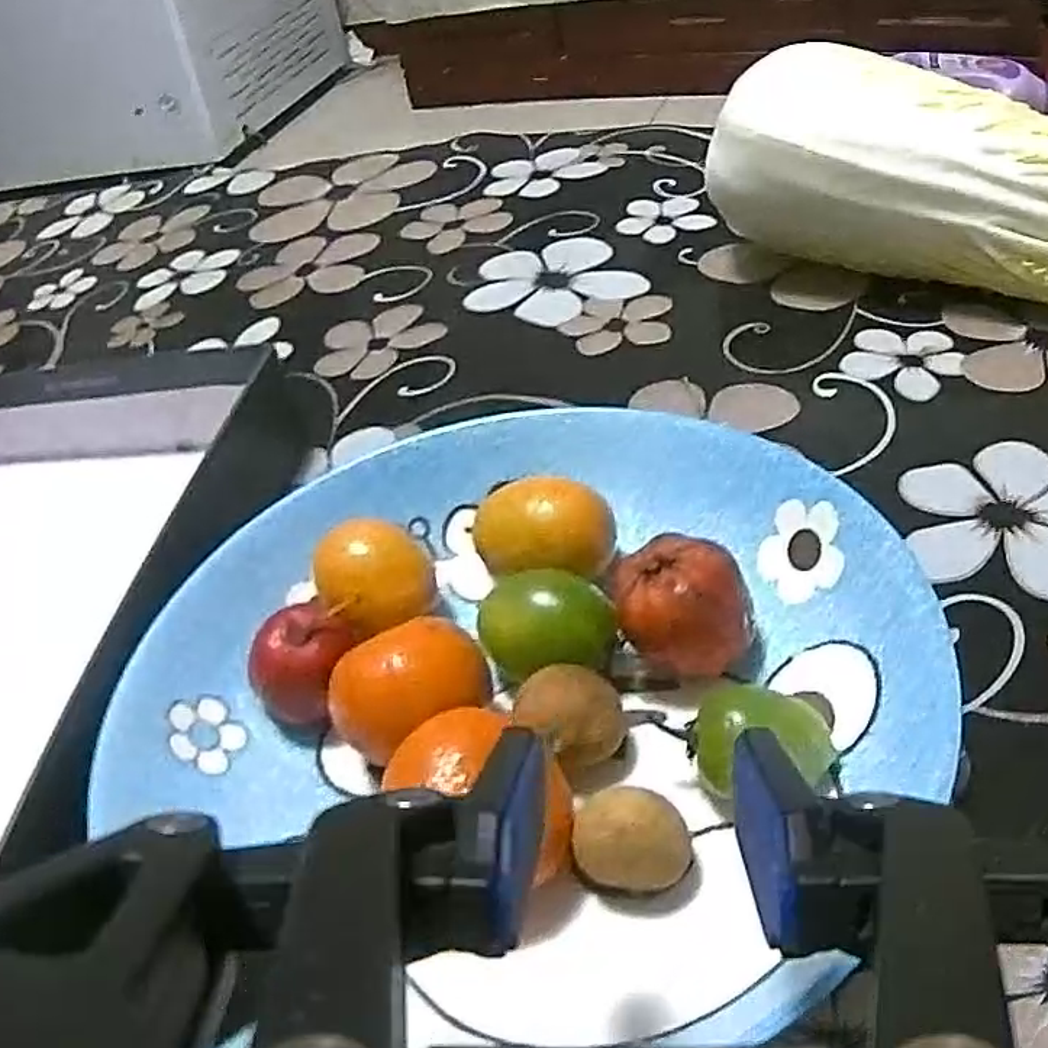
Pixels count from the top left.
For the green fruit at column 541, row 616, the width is 3.3 centimeters.
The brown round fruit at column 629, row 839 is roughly 2.5 centimeters across.
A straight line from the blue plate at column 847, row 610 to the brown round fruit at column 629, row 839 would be 8.3 centimeters long.
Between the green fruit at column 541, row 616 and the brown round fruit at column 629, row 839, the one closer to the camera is the brown round fruit.
